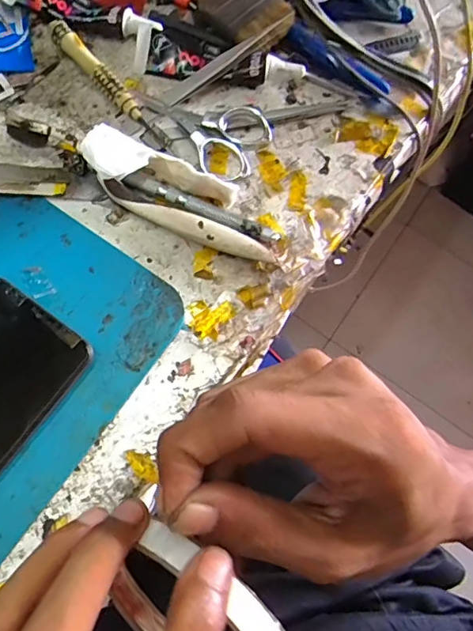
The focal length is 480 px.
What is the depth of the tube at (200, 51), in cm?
31.5
